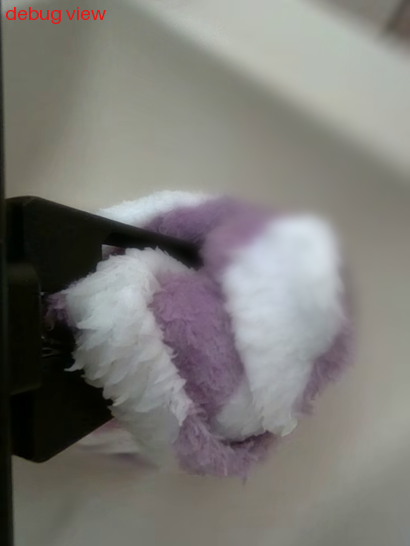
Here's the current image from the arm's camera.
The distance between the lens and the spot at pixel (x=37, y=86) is 230 mm.
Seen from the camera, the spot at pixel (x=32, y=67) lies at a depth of 223 mm.
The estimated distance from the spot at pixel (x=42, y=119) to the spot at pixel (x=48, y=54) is 39 mm.
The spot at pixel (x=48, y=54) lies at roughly 225 mm from the camera.
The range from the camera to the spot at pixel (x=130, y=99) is 235 mm.
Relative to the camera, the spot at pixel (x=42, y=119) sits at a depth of 240 mm.
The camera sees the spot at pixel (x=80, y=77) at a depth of 239 mm.
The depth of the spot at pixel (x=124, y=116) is 240 mm.
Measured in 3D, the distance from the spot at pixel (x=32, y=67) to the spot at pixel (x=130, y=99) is 61 mm.
